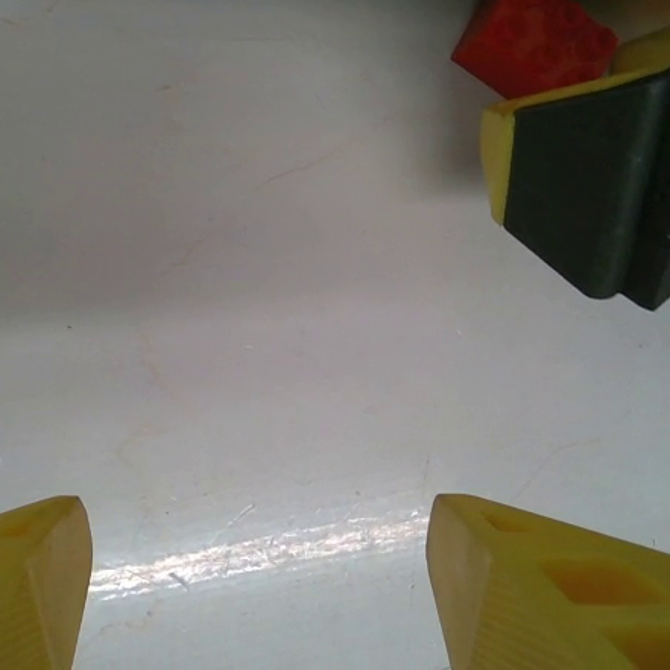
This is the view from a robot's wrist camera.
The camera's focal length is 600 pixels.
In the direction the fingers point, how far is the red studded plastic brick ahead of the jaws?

6.1 in

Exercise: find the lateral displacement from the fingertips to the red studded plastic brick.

right 3.7 in

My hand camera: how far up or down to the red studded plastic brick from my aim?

up 2.5 in

